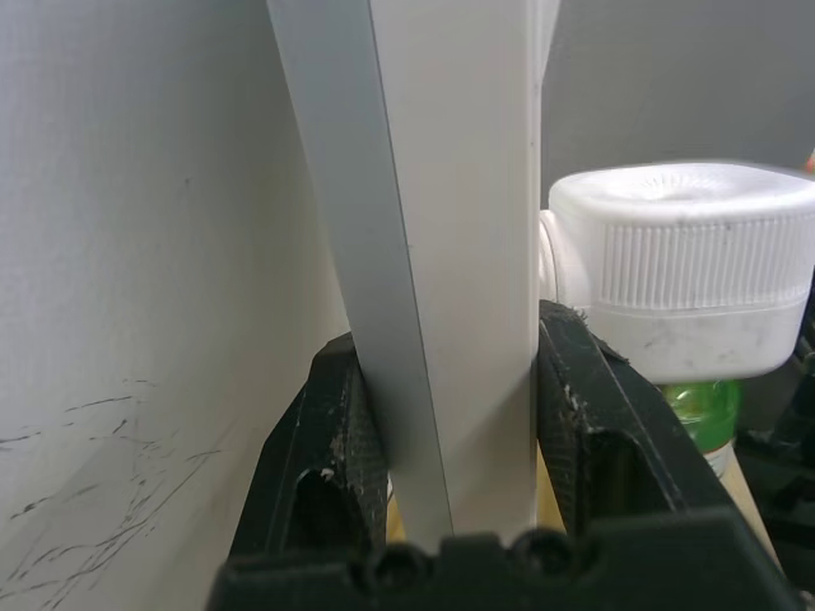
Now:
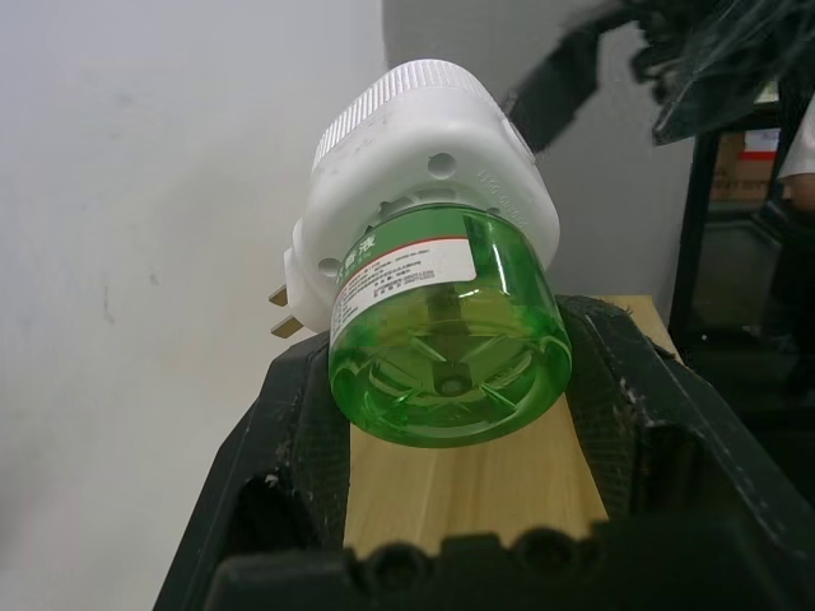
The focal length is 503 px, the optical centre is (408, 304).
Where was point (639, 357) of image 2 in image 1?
on the gripper
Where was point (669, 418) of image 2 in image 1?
on the gripper
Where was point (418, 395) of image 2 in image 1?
moved
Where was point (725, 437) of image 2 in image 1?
on the gripper
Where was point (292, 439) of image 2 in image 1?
on the gripper
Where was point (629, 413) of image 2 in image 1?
on the gripper
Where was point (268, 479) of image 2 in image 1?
on the gripper
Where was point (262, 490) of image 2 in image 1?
on the gripper
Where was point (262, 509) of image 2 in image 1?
on the gripper
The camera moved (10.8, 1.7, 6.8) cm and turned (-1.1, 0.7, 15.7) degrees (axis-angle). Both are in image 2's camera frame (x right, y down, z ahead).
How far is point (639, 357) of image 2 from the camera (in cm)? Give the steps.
Same point in image 1: it moves with the camera, so can't triangulate
Depth ≈ 7.2 cm
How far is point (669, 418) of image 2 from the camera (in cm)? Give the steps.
Same point in image 1: it moves with the camera, so can't triangulate
Depth ≈ 6.2 cm
